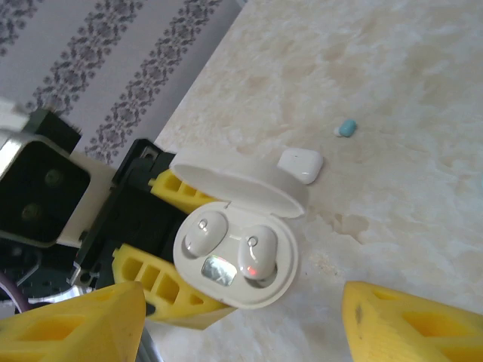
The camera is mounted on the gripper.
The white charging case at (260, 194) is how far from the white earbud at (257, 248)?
About 2.2 centimetres.
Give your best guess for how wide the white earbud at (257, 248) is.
About 1.5 centimetres.
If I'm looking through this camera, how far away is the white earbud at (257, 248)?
About 11.6 centimetres.
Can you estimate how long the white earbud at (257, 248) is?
About 2.1 centimetres.
